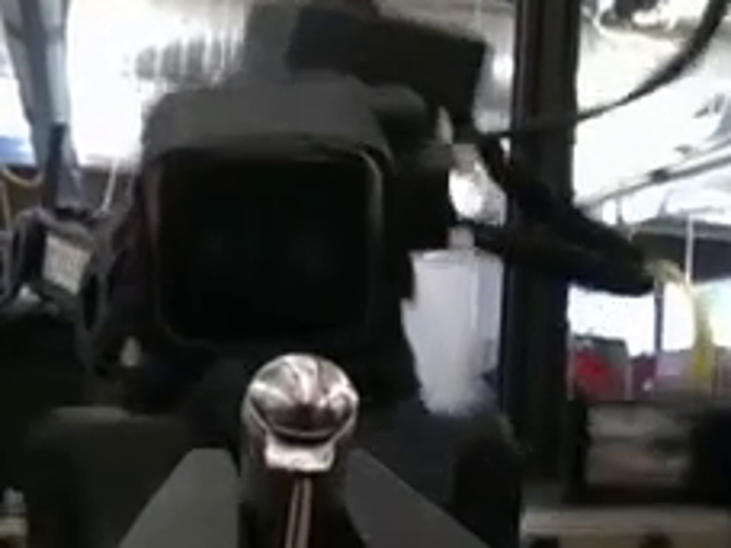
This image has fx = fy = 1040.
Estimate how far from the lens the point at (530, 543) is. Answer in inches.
Around 7.8 in
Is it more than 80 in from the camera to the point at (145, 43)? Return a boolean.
True
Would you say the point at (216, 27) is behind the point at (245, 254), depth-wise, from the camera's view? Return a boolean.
True
